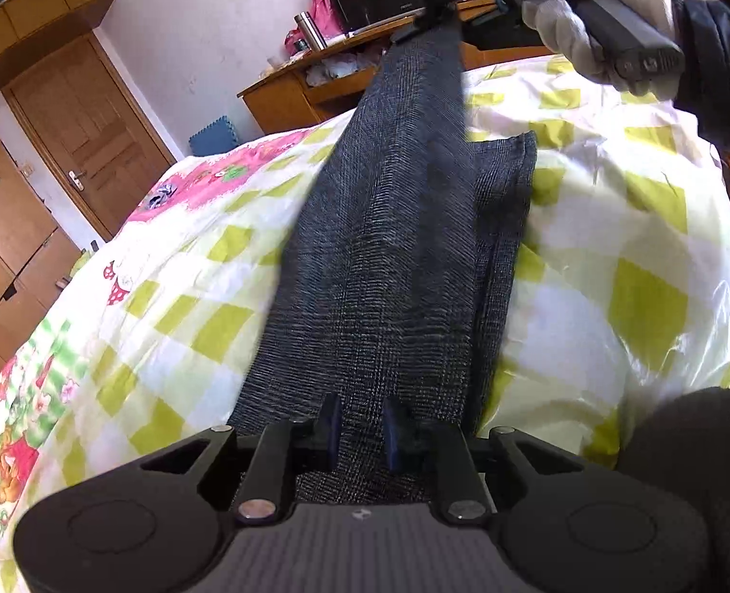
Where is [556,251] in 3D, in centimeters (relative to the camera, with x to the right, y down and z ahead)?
(11.9, -3.0, 20.0)

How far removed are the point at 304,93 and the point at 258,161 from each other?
69.9 cm

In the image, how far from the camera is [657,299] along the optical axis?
149mm

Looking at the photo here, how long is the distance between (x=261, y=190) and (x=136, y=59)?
2.702 m

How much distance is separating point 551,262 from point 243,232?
0.355m

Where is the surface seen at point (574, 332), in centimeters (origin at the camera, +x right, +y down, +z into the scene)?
(10.7, 1.7, 16.0)

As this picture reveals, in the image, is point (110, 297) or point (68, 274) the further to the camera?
point (68, 274)

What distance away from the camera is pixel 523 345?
16.3 cm

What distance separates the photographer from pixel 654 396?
12.3 cm

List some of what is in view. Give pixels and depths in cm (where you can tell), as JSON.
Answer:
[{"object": "pants", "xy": [386, 284]}, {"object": "desk", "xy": [307, 92], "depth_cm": 122.8}, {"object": "blue foam mat", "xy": [214, 138], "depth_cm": 225.3}, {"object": "metal bottle", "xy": [309, 30], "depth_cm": 111.0}, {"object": "bed", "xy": [621, 294], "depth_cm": 16.1}, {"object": "door", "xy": [94, 145], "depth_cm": 196.5}]

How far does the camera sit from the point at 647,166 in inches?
8.24

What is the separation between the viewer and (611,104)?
30.1 cm

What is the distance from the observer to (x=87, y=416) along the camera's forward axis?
1.003 ft

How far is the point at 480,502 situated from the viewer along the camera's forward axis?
0.059m

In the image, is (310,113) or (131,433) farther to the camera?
(310,113)

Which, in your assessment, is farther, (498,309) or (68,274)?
(68,274)

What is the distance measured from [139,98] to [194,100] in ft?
2.229

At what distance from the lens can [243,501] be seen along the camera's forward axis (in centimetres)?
5.9
